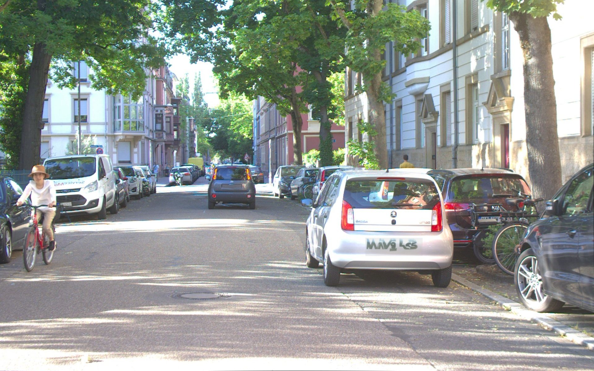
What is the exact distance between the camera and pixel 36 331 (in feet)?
32.5

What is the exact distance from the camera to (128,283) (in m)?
13.7

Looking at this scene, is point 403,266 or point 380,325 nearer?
point 380,325

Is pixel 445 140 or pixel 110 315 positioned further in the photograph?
pixel 445 140

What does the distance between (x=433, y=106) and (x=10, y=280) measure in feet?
76.1

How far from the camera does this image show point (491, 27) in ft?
93.4

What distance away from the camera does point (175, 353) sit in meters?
8.65

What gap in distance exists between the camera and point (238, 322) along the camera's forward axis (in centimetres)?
1019

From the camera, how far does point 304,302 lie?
1188 centimetres

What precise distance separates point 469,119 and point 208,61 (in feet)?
93.4

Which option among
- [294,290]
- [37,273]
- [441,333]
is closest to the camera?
[441,333]

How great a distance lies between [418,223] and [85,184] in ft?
62.5

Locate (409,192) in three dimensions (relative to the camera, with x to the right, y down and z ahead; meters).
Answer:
(1.47, 0.14, 13.69)

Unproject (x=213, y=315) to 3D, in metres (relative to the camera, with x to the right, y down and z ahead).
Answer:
(-0.83, 1.36, 10.79)

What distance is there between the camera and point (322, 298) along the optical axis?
40.3 feet

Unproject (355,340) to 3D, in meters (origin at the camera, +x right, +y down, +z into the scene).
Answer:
(0.53, 1.39, 9.34)

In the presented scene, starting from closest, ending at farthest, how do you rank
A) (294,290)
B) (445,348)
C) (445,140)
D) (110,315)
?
1. (445,348)
2. (110,315)
3. (294,290)
4. (445,140)

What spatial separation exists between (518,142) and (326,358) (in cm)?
1943

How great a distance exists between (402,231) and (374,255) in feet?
1.54

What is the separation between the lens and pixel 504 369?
323 inches

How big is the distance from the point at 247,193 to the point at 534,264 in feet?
79.9

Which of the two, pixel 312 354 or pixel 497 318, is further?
pixel 497 318

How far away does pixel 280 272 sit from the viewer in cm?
1507
